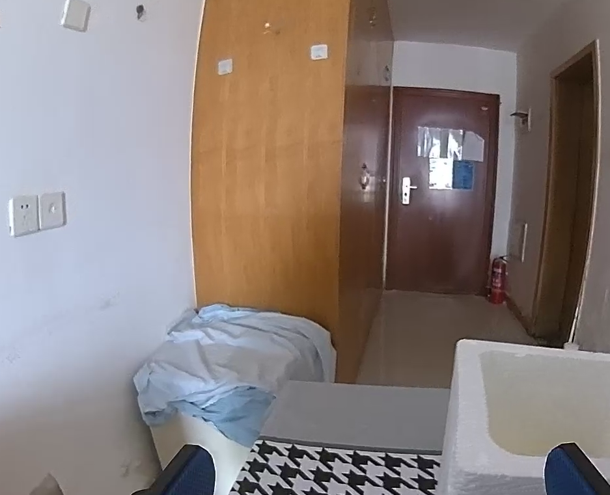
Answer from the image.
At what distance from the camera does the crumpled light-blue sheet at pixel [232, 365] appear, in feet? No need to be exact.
Around 4 ft.
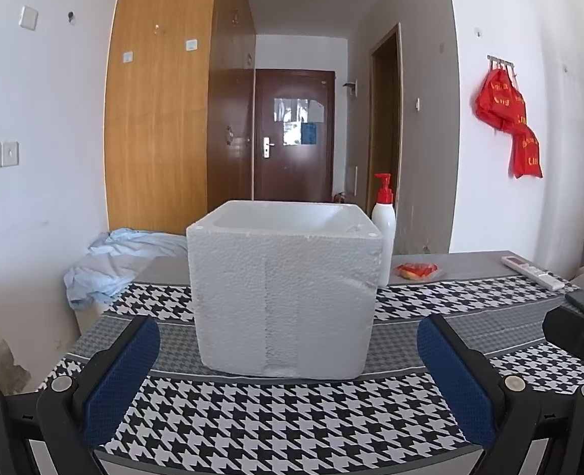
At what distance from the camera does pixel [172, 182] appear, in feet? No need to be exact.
Around 5 ft.
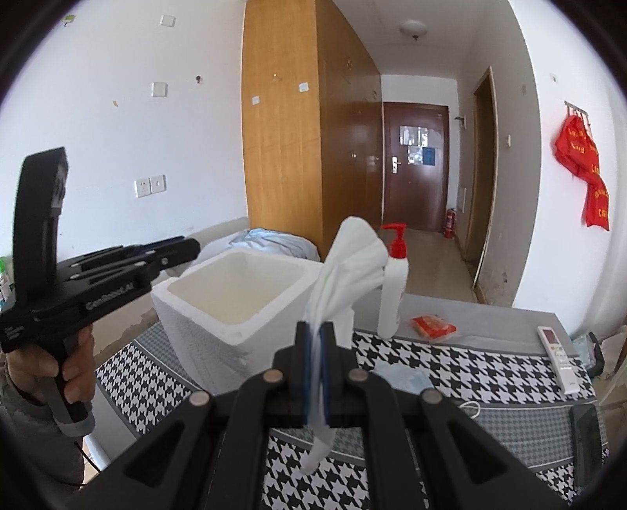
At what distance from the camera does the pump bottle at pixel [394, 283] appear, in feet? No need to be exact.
Around 1 ft.
